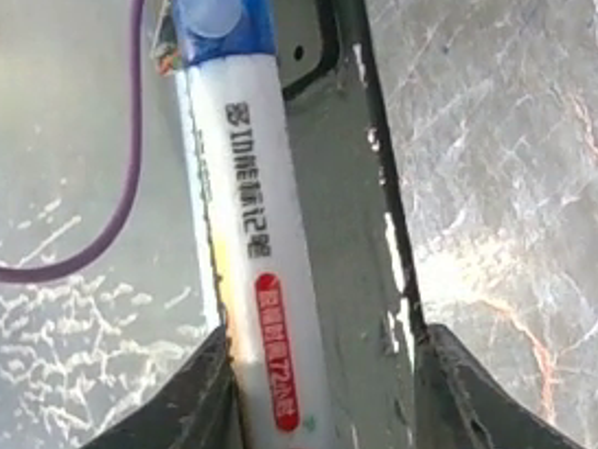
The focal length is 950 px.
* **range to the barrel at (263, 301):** 11.4 centimeters
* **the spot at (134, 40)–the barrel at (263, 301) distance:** 39.9 centimeters
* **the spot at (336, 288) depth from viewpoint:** 37.6 centimeters
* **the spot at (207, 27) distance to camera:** 11.1 centimeters
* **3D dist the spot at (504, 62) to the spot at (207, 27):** 22.1 centimeters
